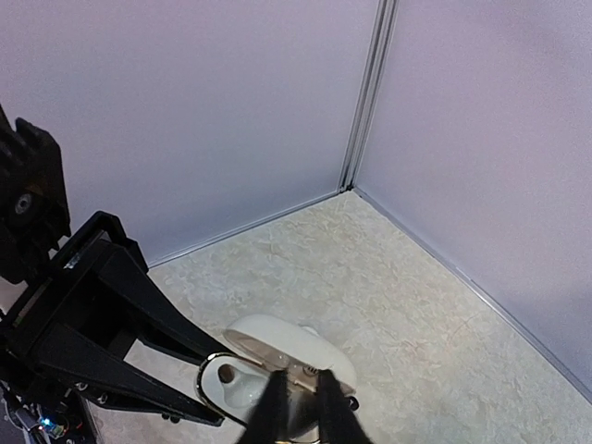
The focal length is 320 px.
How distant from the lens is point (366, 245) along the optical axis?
657 millimetres

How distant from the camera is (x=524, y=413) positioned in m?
0.378

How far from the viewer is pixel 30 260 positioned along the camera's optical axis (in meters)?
0.084

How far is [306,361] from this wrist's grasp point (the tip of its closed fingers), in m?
0.008

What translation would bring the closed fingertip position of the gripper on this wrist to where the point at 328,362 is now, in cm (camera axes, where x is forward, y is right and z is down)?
(0.7, 1.0, -0.5)

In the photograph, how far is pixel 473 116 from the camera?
0.512 metres

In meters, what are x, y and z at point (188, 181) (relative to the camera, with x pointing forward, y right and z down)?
(0.551, -0.199, -0.071)

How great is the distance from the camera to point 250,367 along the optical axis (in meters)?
0.103

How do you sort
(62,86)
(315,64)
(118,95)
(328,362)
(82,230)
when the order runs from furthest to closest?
1. (315,64)
2. (118,95)
3. (62,86)
4. (82,230)
5. (328,362)

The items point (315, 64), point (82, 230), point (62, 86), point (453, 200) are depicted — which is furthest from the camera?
point (453, 200)

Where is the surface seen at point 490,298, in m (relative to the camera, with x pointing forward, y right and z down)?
(0.583, 0.419, 0.168)

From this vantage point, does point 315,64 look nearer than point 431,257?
Yes

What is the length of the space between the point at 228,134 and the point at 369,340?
43.3 centimetres

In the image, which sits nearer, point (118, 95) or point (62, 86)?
point (62, 86)

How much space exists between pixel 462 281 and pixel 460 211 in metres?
0.150

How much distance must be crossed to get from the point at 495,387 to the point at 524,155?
1.345ft

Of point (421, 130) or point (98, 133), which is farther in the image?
point (421, 130)

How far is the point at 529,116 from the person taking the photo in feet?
1.378

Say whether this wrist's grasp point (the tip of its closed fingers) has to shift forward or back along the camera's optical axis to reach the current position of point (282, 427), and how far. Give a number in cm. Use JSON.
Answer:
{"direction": "back", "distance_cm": 2.3}

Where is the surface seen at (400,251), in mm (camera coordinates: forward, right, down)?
(655, 221, 65)

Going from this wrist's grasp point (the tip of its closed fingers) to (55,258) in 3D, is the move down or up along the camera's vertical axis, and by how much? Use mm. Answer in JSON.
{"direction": "up", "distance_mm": 35}

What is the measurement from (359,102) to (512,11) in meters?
0.409

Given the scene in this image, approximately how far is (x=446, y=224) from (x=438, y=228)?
0.083ft

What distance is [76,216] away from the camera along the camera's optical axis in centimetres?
43.7

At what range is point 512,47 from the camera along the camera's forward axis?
0.396 metres

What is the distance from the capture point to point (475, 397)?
0.409 metres

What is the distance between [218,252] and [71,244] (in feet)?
1.540
